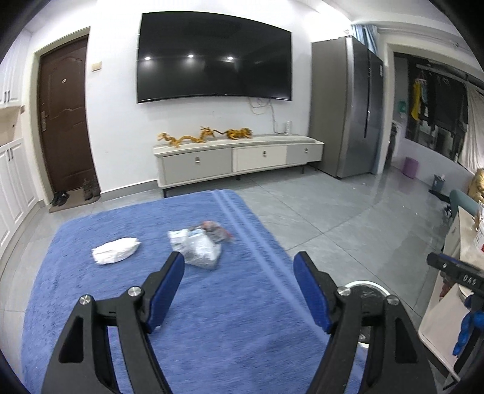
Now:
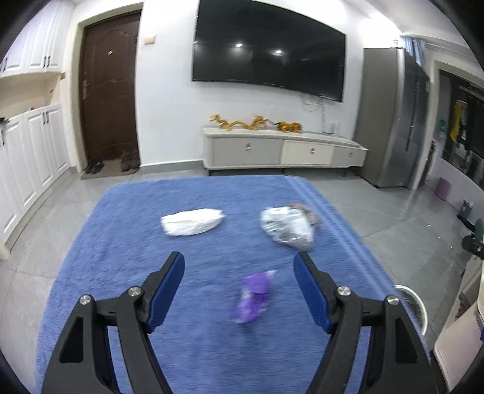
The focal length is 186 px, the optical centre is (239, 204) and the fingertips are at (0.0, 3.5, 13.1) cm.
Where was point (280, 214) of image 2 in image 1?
[180, 237]
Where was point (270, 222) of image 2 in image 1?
[177, 244]
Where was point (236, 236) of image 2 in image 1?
[149, 260]
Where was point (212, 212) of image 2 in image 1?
[129, 241]
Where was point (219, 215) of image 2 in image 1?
[135, 242]
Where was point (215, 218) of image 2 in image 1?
[131, 246]
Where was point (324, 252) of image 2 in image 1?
[232, 268]
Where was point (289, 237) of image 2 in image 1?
[191, 258]
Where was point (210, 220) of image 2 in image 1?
[128, 248]
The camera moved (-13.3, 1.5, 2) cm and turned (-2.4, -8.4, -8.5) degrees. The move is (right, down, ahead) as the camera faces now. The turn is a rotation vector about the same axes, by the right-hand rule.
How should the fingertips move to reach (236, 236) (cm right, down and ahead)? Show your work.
In image 1: (149, 260)
Lens distortion: too large to triangulate
Estimated depth ~ 32.3 cm
Right of the camera ~ -0.6 cm
Down from the camera ~ 5.7 cm
From the fingertips = (right, down, depth) - fingertips = (-0.6, 5.7, 32.3) - (0.0, 3.5, 13.1) = (-0.6, 2.2, 19.2) cm
Between the fingers? no
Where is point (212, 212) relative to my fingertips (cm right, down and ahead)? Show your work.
In image 1: (129, 241)
Lens distortion: too large to triangulate
Estimated depth ~ 33.8 cm
Right of the camera = (x - centre x) * depth / focal length = (212 - 239) * 33.8 / 186 = -4.9 cm
Down from the camera = (y - centre y) * depth / focal length = (212 - 204) * 33.8 / 186 = 1.5 cm
From the fingertips = (right, down, depth) - fingertips = (-4.9, 1.5, 33.8) - (0.0, 3.5, 13.1) = (-4.9, -2.0, 20.7) cm
Between the fingers? no
